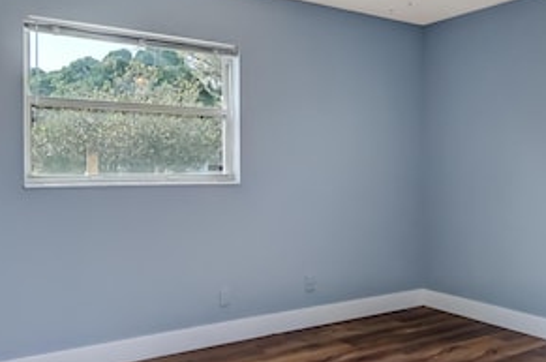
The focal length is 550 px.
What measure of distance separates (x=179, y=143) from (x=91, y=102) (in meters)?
0.63

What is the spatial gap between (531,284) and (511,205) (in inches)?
23.8

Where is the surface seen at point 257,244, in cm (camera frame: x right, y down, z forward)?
(-9, 46, 409)

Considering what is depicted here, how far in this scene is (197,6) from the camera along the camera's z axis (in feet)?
12.5

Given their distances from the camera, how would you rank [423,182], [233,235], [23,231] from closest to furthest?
[23,231], [233,235], [423,182]

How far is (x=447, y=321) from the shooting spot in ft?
14.4

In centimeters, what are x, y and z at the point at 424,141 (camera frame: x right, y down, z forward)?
(139, -36, 491)

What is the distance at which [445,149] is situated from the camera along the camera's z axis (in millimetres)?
4701

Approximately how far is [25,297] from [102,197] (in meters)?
0.70

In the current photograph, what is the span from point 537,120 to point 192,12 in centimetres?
261

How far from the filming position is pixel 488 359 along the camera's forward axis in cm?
352

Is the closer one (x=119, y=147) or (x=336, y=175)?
(x=119, y=147)

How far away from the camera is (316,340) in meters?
4.01

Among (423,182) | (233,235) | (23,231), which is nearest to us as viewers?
(23,231)

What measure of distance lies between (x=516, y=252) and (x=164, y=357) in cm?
266

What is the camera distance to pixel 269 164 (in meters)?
4.13

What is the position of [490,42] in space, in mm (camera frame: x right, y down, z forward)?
(1749, -1111, 4265)

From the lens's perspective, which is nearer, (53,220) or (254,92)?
(53,220)

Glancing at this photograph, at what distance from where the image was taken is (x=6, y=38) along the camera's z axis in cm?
322

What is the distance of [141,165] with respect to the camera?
3718 mm

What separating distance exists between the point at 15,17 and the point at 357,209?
2.79 metres

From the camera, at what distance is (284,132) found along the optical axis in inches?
166

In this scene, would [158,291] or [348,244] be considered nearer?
[158,291]
